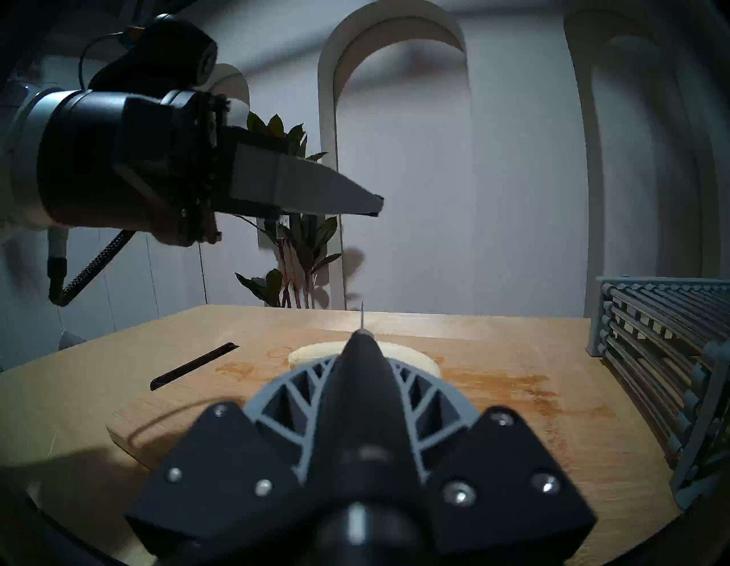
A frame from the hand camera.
Find the distance between the cutting board at (513, 398) and the camera. (in feet)
0.6 feet.
Find the distance between the point at (103, 135) and the camera. (in feet)
0.3 feet.
Find the distance between the point at (169, 282) and the camera. (in feet)
7.2 feet.
Find the distance between the point at (414, 49) and the camera. (in feet)
4.6 feet.
Find the distance between the point at (463, 159) and the camera. (in feet)
4.7 feet.
Find the distance between the point at (518, 201) and the camera. (in feet)
4.0 feet.
